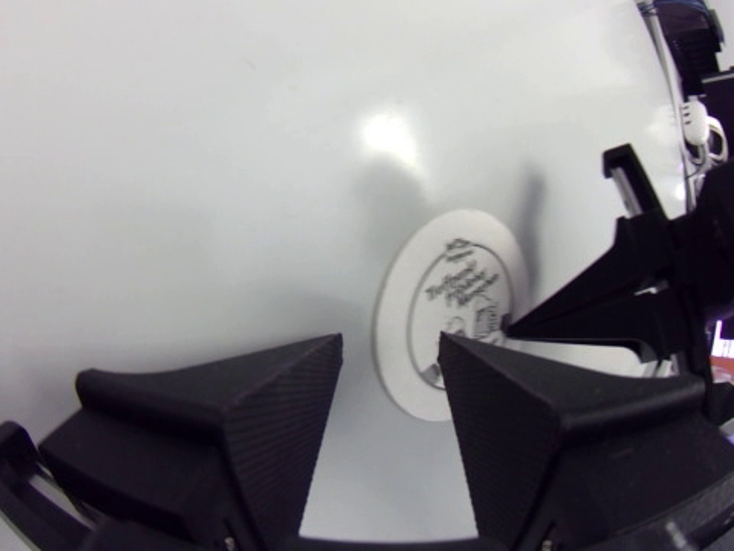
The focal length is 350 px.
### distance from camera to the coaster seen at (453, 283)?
Depth: 15.3 centimetres.

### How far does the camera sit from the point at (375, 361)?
Roughly 13.6 centimetres.

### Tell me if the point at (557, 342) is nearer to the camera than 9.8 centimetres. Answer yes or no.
no

